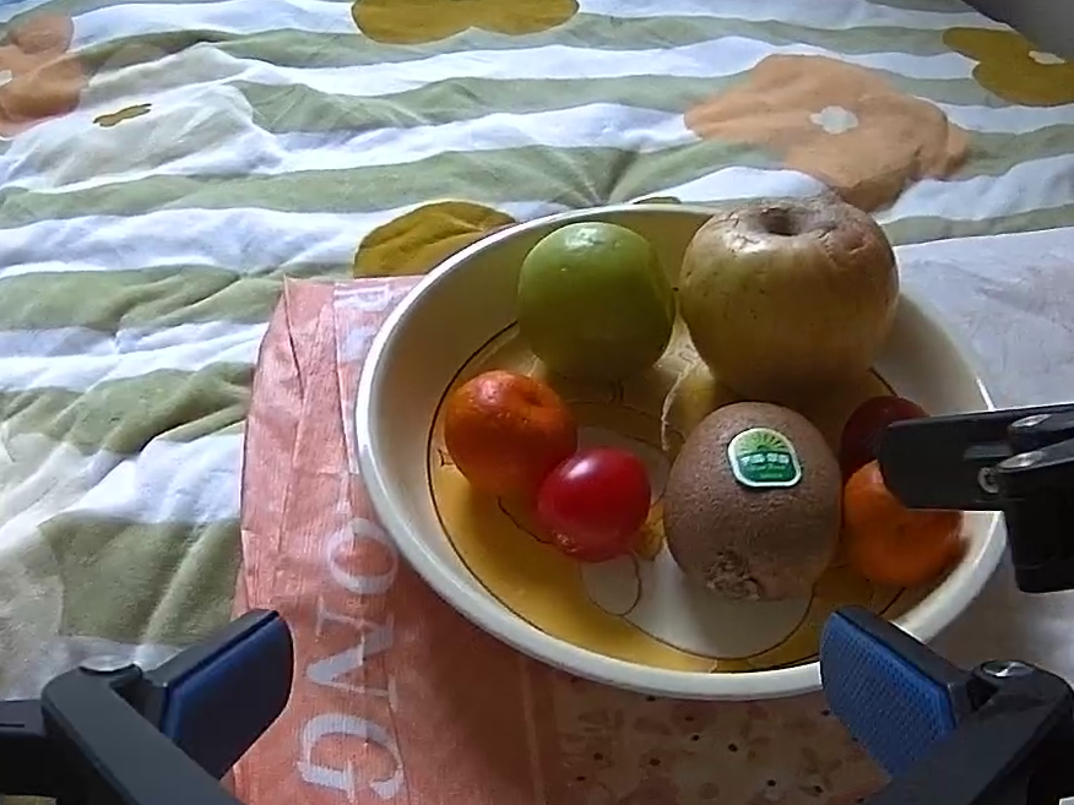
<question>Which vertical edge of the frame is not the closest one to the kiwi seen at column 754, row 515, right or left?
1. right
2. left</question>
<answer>2. left</answer>
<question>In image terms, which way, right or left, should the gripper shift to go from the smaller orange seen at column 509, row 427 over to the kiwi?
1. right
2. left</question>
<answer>1. right</answer>
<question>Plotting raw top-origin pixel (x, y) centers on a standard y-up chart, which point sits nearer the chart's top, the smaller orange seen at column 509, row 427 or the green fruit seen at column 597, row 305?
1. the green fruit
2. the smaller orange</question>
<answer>2. the smaller orange</answer>
